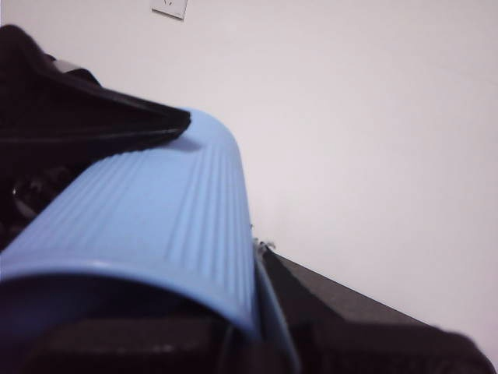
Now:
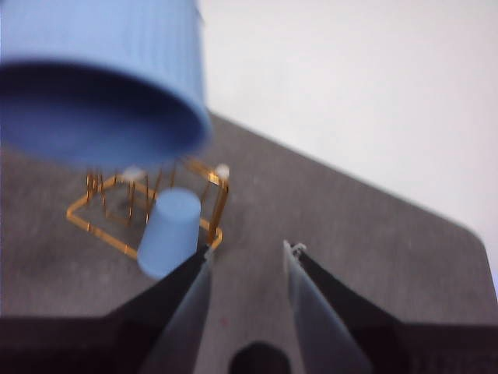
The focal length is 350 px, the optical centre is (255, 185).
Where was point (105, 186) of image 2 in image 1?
hidden
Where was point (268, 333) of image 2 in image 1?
out of view
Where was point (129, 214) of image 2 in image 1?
hidden
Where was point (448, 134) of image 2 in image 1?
[439, 238]
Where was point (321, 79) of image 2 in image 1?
[313, 187]
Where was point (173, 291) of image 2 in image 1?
on the gripper
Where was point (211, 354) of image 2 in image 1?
out of view
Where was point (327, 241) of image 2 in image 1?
hidden
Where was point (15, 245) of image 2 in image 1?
out of view
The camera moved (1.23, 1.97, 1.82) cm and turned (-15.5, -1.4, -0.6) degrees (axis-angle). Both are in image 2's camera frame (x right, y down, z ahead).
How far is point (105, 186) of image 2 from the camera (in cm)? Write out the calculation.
In image 1: hidden, so can't triangulate
Depth by eye ~ 61.8 cm
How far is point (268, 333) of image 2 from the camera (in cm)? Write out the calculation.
In image 1: out of view, so can't triangulate
Depth by eye ~ 51.0 cm
